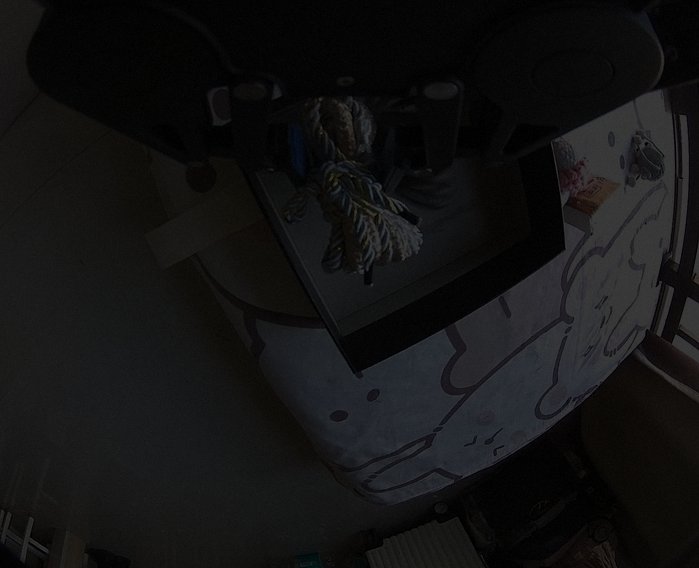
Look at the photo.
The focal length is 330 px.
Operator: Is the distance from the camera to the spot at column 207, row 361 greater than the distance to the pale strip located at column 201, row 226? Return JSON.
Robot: {"estimate": true}
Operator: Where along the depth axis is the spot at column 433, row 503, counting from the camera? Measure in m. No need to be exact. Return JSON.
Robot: {"estimate_m": 0.87}
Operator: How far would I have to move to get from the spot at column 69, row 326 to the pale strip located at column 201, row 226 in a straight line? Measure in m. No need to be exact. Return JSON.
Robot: {"estimate_m": 0.40}
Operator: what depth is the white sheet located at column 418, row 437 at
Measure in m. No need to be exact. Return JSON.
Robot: {"estimate_m": 0.38}
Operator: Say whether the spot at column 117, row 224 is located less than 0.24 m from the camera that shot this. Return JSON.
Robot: {"estimate": false}
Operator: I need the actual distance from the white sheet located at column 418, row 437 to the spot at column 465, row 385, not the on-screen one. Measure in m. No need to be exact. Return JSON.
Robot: {"estimate_m": 0.10}
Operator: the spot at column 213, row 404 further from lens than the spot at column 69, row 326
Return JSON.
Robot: {"estimate": true}
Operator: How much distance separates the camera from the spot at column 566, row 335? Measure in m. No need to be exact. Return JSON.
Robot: {"estimate_m": 0.38}
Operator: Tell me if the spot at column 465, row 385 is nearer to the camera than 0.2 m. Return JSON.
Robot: {"estimate": false}
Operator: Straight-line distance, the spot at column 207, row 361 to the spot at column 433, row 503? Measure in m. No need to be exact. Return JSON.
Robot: {"estimate_m": 0.94}
